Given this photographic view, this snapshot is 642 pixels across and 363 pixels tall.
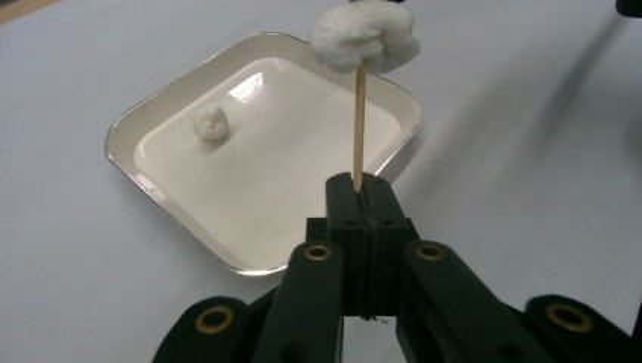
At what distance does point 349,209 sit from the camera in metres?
0.088

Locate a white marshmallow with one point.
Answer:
(364, 37)

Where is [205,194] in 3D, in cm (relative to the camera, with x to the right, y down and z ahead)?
(-6.7, 0.7, 19.0)

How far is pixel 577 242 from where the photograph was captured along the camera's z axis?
16.7 cm

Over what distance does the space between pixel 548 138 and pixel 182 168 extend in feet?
0.755

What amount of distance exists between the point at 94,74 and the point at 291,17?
17.0cm

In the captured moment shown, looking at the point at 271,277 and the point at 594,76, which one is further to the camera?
the point at 594,76

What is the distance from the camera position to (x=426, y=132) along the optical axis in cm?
21.4

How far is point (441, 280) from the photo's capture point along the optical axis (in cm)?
6.1

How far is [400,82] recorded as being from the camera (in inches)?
9.52

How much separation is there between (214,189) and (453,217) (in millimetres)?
136

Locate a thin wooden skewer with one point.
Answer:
[359,127]

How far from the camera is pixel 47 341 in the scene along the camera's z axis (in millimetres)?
150

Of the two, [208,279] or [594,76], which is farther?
[594,76]

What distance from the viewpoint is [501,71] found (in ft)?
0.802

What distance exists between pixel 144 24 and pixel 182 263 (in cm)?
24.4

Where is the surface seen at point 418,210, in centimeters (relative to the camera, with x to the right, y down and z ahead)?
(5.4, 1.6, 18.1)

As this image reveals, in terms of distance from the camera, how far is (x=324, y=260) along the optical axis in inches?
2.73

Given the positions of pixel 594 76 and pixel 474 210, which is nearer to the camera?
pixel 474 210
